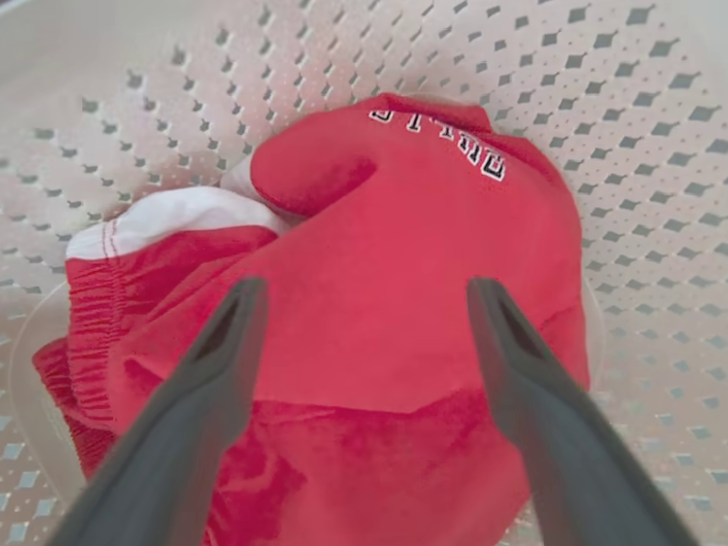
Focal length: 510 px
The distance between the camera and pixel (343, 9) comes out to 13.2 centimeters.
Between pixel (119, 83) and pixel (18, 56), the more distant from the lens is pixel (119, 83).
From the viewpoint of this photo, pixel (70, 238) is 17.1 centimeters away.
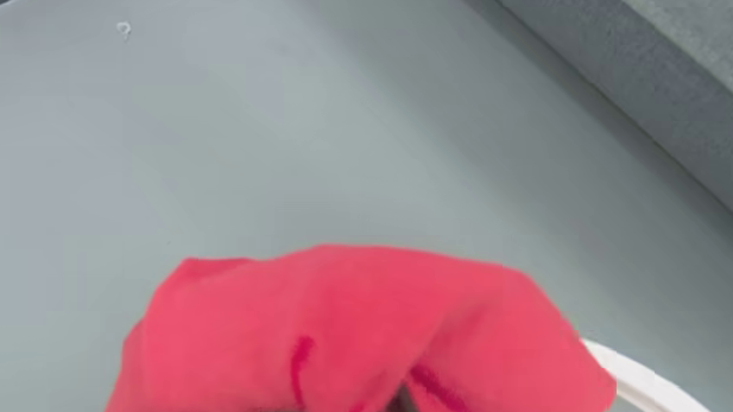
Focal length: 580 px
The distance between the camera and pixel (90, 198) comes out to 30.8 centimeters.
Between pixel (562, 86) and pixel (684, 360), the more distant from the lens is pixel (562, 86).
From the viewpoint of this photo, pixel (242, 11) is 39.5 centimeters away.
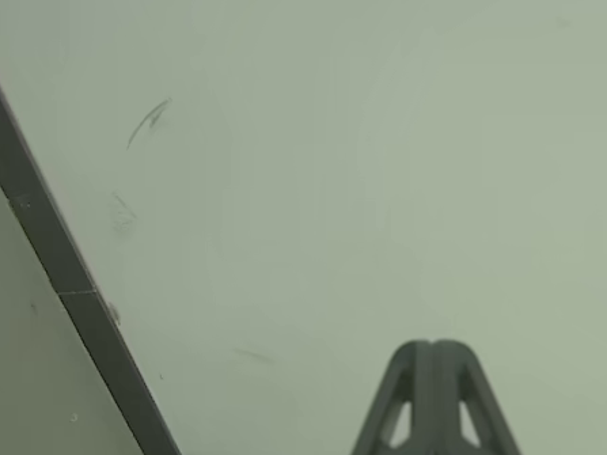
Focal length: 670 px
The distance between the camera and pixel (565, 379) comes out to 54.9 centimeters.
Between pixel (599, 112) and pixel (196, 75), the more distant from the lens is pixel (196, 75).
From the viewpoint of this photo, pixel (277, 41) is 52.6 centimeters away.
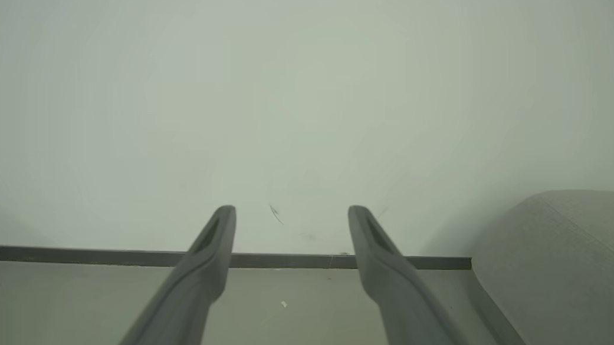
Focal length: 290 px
The distance between the camera and pixel (360, 26) comes out to 46.8 centimeters.
From the viewpoint of this photo, pixel (1, 108) is 46.9 centimeters away.
